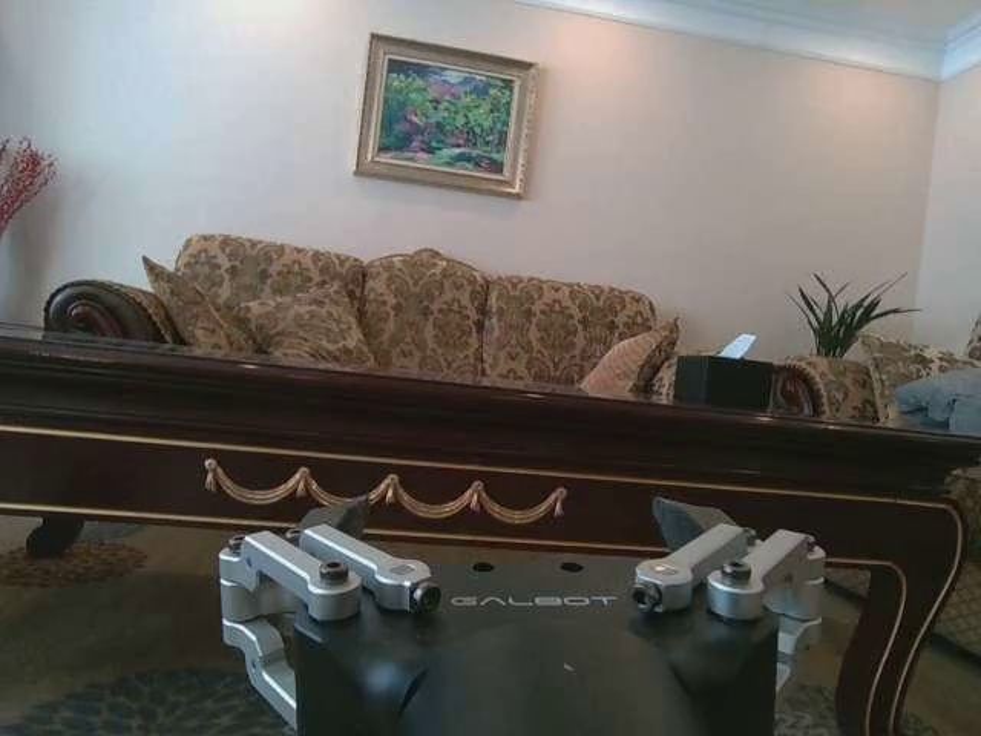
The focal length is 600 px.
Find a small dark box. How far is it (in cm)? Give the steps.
Position in the image: (710, 379)
Edge pixels: (677, 377), (770, 387)
Apparent span = sqrt((770 - 677)^2 + (387 - 377)^2) = 94 px
Physical span ≈ 15.8 cm
Distance from the camera = focal length * physical span / apparent span = 600 * 15.8 / 94 = 100.9 cm
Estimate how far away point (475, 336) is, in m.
2.60
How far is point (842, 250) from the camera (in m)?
3.18
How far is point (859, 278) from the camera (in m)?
3.19
